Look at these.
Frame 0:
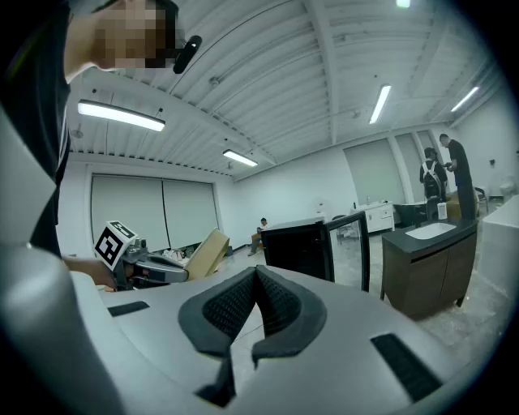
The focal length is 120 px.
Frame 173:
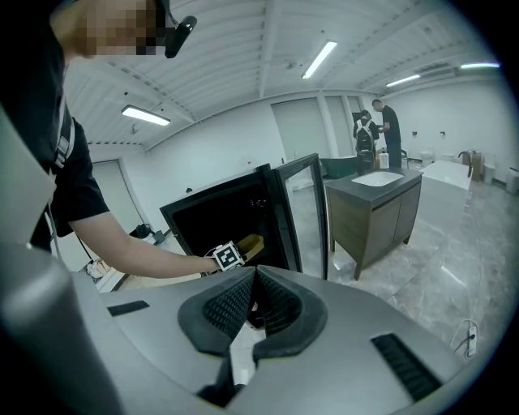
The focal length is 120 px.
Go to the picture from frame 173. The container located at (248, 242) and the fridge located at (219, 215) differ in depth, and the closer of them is the fridge.
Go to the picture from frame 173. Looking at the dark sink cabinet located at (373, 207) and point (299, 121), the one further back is point (299, 121).
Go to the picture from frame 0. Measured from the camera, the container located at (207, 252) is 0.8 ft away.
